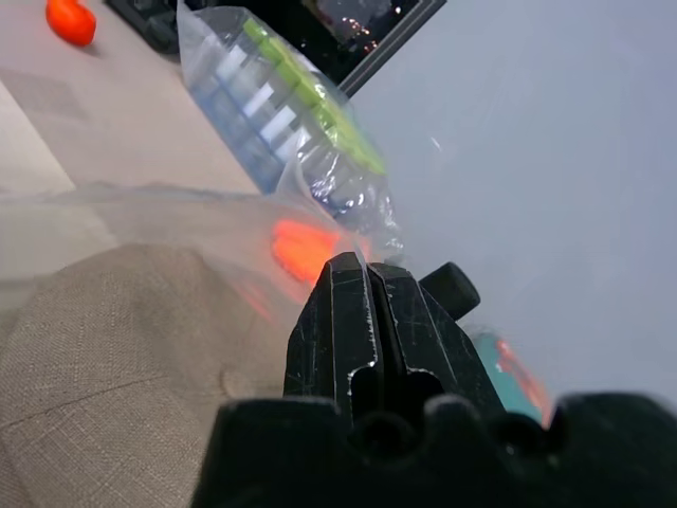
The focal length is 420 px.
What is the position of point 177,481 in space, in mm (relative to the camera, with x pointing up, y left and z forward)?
(-77, 53, 139)

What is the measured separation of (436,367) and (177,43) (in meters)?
0.601

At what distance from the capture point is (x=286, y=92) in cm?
48.4

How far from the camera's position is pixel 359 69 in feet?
2.535

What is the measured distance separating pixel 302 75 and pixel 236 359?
38.7cm

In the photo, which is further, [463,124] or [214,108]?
[463,124]

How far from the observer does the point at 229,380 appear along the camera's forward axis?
205 millimetres

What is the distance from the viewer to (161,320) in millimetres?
192

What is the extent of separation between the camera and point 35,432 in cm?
13.1

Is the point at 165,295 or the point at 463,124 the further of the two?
the point at 463,124

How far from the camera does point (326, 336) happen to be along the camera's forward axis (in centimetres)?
6.6

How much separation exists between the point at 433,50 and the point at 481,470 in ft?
2.649

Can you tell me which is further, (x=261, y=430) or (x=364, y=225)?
(x=364, y=225)

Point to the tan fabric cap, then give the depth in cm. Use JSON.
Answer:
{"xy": [117, 350], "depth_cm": 15.8}

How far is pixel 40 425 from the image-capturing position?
132 millimetres

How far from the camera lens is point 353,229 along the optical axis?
48.4cm

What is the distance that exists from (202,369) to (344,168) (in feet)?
1.071

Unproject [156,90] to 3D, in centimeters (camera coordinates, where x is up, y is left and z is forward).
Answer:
(18.8, 20.7, 48.0)
